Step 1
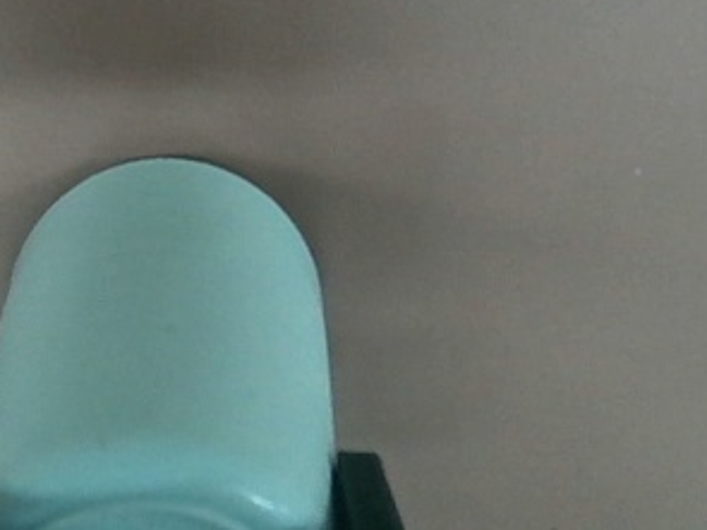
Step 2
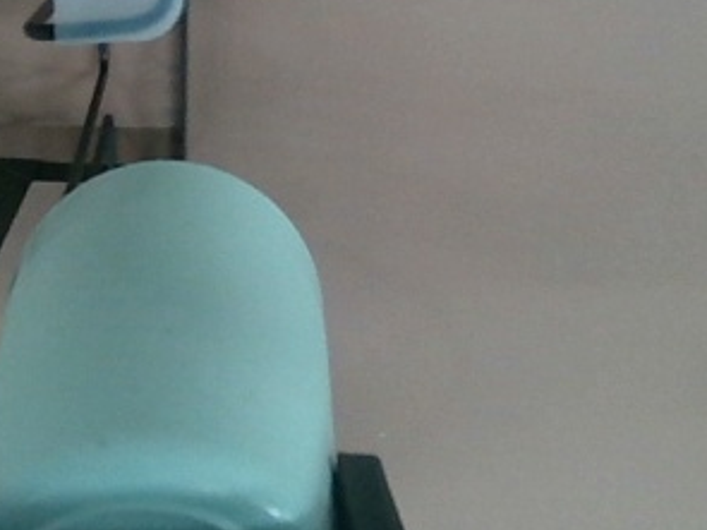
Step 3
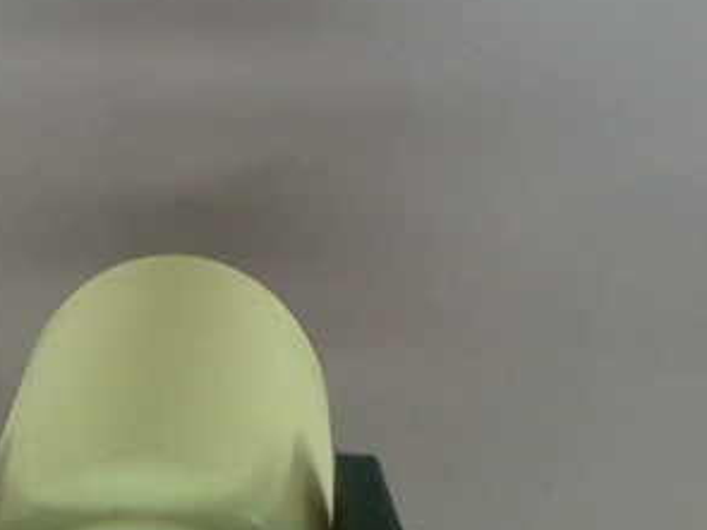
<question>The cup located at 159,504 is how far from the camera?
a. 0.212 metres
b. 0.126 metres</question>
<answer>b</answer>
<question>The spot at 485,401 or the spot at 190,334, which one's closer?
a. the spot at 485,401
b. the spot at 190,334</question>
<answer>b</answer>
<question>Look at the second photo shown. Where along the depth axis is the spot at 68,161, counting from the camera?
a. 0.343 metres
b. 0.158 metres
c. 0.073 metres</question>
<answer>a</answer>
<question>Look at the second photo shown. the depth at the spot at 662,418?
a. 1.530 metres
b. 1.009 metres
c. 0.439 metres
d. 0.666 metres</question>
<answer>c</answer>
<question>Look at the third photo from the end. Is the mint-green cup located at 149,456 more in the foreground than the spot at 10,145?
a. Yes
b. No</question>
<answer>a</answer>
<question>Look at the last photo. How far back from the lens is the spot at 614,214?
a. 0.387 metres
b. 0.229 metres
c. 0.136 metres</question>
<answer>a</answer>
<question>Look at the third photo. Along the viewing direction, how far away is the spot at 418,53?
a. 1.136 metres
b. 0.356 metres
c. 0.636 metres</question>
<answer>b</answer>
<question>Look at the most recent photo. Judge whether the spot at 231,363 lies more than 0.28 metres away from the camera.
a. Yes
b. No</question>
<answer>b</answer>
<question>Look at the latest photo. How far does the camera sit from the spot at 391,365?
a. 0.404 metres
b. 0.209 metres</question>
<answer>a</answer>
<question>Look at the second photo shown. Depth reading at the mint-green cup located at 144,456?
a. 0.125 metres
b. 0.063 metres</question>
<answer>a</answer>
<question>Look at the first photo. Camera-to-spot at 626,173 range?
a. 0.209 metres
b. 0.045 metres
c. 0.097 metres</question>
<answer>a</answer>
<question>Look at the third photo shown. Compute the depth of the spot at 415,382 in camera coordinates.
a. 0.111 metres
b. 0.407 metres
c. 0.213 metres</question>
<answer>b</answer>
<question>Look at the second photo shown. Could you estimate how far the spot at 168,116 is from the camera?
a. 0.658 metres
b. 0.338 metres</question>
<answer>b</answer>
